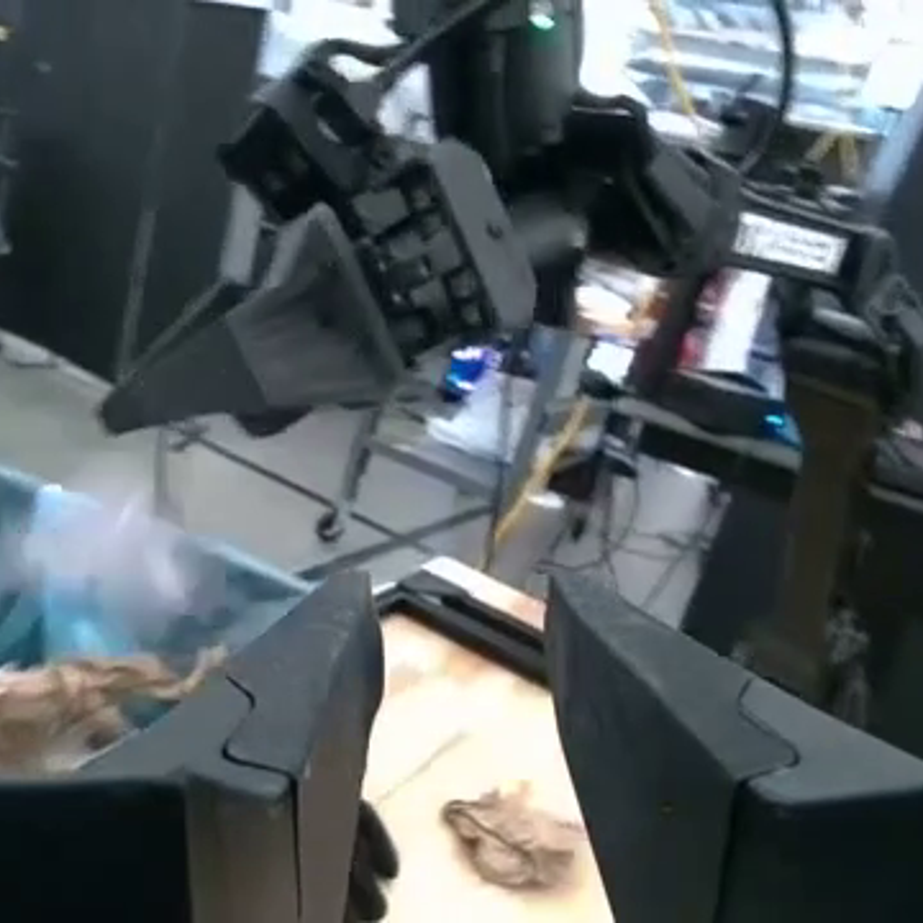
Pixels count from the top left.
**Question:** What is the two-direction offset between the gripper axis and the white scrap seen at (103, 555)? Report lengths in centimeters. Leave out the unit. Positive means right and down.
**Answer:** -12.8, 8.9

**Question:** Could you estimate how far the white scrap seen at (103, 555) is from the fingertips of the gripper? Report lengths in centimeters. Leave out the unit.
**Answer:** 25.6

